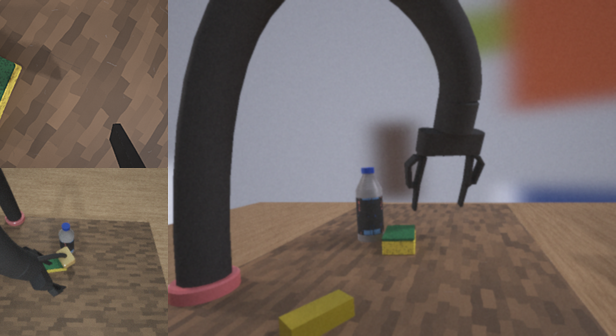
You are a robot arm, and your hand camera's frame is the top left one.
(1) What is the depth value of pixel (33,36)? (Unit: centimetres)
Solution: 18.2 centimetres
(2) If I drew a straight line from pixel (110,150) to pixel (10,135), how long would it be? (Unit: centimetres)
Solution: 12.1 centimetres
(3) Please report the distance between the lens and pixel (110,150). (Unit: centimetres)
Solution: 19.5 centimetres
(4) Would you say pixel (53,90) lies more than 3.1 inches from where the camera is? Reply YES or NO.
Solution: YES
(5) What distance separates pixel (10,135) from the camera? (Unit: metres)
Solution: 0.179 metres
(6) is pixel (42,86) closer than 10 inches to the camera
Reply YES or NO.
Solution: YES
